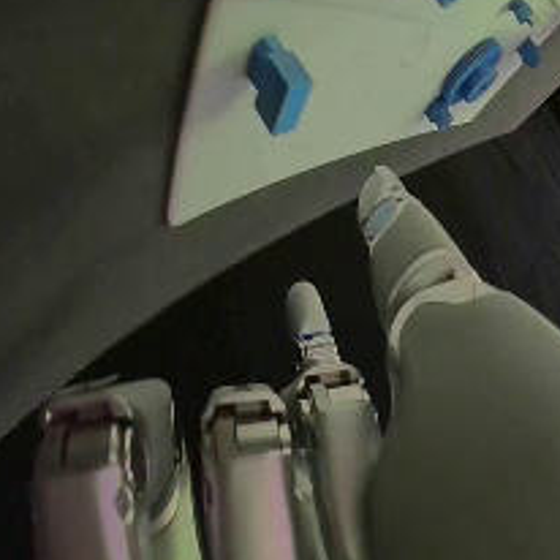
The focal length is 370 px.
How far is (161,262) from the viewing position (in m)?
0.242

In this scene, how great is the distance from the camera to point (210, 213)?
0.238 m

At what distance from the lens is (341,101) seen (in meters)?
0.221

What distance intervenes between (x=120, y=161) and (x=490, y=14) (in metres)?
0.249

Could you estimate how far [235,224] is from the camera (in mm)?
274

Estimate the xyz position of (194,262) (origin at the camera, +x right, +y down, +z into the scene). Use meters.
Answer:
(-0.063, -0.011, 0.275)

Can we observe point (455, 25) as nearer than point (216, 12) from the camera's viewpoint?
No

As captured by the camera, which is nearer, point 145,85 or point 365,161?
point 145,85

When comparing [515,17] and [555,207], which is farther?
[555,207]

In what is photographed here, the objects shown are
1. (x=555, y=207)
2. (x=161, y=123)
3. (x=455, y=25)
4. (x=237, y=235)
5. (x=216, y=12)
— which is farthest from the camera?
(x=555, y=207)

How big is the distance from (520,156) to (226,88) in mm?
1758

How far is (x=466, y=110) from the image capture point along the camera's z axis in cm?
38.1

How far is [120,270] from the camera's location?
0.214m

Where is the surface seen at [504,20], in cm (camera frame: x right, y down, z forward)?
(16.3, -17.9, 23.4)

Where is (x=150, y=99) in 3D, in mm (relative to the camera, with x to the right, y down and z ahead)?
(-52, -55, 138)

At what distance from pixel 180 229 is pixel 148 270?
3.1 centimetres

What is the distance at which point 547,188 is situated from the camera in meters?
1.469

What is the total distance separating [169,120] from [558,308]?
1418 mm

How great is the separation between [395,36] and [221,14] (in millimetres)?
112

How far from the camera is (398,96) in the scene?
0.256 meters

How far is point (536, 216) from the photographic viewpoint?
127.7 cm

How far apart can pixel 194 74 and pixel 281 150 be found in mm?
97

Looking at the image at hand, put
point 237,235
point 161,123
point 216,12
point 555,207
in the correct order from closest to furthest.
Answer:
point 216,12, point 161,123, point 237,235, point 555,207
